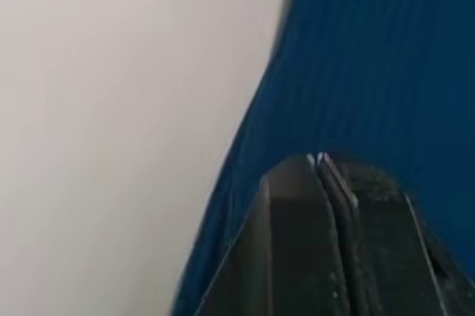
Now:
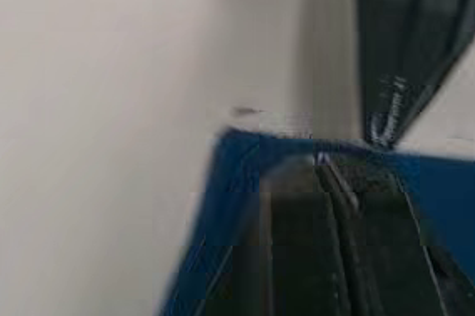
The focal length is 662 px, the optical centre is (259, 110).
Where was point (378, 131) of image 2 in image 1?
moved
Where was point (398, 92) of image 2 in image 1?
moved
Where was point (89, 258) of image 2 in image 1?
[118, 196]
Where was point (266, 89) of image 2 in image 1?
hidden
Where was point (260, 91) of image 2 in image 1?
hidden
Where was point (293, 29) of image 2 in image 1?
out of view
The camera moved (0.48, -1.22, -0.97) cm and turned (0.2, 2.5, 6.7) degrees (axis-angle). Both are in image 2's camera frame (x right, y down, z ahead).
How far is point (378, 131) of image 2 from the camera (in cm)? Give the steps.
In image 1: it moved, so can't triangulate
Depth by eye ≈ 12.4 cm
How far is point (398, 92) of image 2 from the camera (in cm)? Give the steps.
In image 1: it moved, so can't triangulate
Depth by eye ≈ 12.5 cm
